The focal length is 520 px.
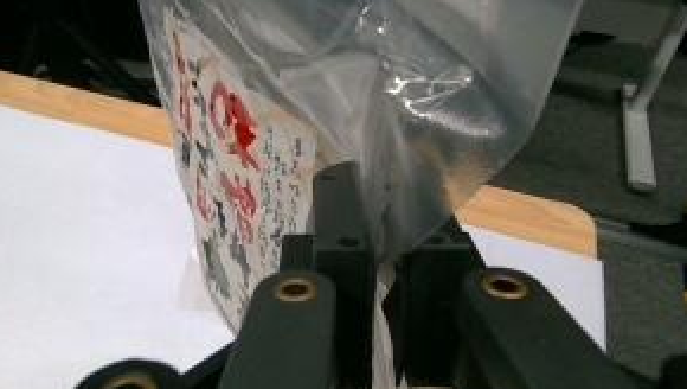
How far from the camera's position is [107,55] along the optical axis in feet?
5.00

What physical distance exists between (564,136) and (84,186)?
4.876 ft

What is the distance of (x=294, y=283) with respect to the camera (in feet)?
0.23

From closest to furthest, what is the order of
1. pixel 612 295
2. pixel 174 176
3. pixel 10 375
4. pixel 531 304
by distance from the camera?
pixel 531 304, pixel 10 375, pixel 174 176, pixel 612 295

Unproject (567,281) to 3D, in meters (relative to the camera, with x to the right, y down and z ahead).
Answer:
(0.179, 0.069, 0.422)

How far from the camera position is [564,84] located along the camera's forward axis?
5.985 feet

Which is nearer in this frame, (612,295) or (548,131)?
(612,295)

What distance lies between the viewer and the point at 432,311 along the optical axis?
8.2cm

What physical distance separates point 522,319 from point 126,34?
1796mm

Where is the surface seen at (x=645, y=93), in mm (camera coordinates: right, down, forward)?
(941, -315, 1617)

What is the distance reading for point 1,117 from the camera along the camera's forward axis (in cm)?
54.5

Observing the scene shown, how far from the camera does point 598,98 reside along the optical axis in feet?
5.80

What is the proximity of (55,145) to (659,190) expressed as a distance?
1.52 metres

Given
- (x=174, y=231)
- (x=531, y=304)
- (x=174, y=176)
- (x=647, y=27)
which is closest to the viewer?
(x=531, y=304)

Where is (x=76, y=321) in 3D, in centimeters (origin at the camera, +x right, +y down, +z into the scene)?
(-19.8, 9.4, 38.0)

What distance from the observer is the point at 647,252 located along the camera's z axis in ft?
4.30

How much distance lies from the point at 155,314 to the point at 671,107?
74.15 inches

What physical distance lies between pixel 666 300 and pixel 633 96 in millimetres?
739

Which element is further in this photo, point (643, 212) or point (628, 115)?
point (628, 115)

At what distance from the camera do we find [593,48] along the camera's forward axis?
2.01 meters

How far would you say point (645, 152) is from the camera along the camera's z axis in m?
1.53

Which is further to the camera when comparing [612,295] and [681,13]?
[681,13]
